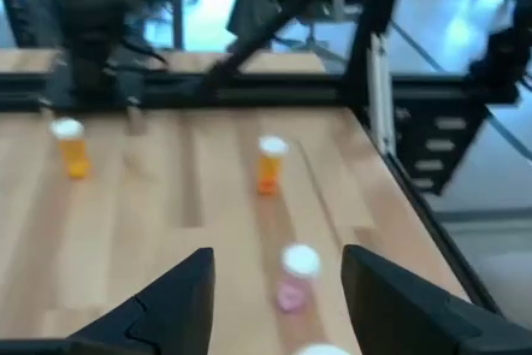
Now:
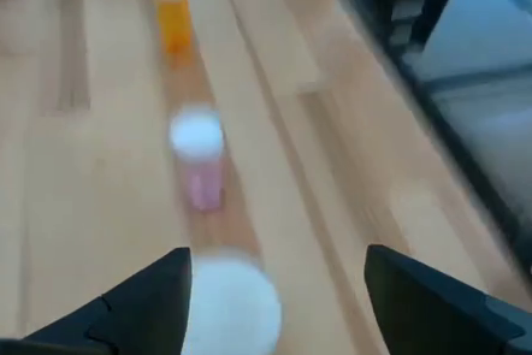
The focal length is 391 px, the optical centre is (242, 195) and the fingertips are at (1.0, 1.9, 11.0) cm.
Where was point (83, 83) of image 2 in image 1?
[198, 205]
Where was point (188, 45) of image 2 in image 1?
[275, 187]
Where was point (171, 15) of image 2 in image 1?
[267, 166]
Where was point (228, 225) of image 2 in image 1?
[305, 323]
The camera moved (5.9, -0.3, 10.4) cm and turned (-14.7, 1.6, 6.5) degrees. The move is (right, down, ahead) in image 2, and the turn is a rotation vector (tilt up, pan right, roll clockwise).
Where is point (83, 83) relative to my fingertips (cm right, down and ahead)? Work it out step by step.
Same point in image 1: (198, 205)
Lens distortion: small
With the camera's turn undone = (198, 205) rotated by (14.7, -1.6, -6.5) degrees = (181, 109)
Disparity in x = 181 - 83 = 98 px
Pixels from centre = 181 - 242 = -61 px
Depth = (focal length * move right - pixels from centre * move ahead) / disparity = (391 * 5.9 - (-61) * 10.4) / 98 = (2306.9 - (-634.4)) / 98 = 2941.3 / 98 = 30.0 cm
Right of the camera = (x - centre x) * depth / focal length = (83 - 242) * 30.0 / 391 = -12.2 cm
Down from the camera = (y - centre y) * depth / focal length = (83 - 195) * 30.0 / 391 = -8.6 cm
Offset = (right, down, depth) - fingertips = (-12.2, -8.6, 30.0) - (1.0, 1.9, 11.0) = (-13.2, -10.5, 19.0) cm
Between the fingers? no
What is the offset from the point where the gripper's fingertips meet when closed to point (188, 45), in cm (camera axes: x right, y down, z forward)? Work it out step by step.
Same point in image 1: (275, 187)
Lens distortion: small
With the camera's turn undone = (275, 187) rotated by (14.7, -1.6, -6.5) degrees = (258, 81)
Disparity in x = 258 - 188 = 70 px
Pixels from centre = 258 - 242 = 16 px
Depth = (focal length * move right - pixels from centre * move ahead) / disparity = (391 * 5.9 - 16 * 10.4) / 70 = (2306.9 - 166.4) / 70 = 2140.5 / 70 = 30.6 cm
Right of the camera ≈ -4.2 cm
Down from the camera ≈ -11.9 cm
Offset = (right, down, depth) - fingertips = (-4.2, -11.9, 30.6) - (1.0, 1.9, 11.0) = (-5.2, -13.8, 19.6) cm
Between the fingers? no
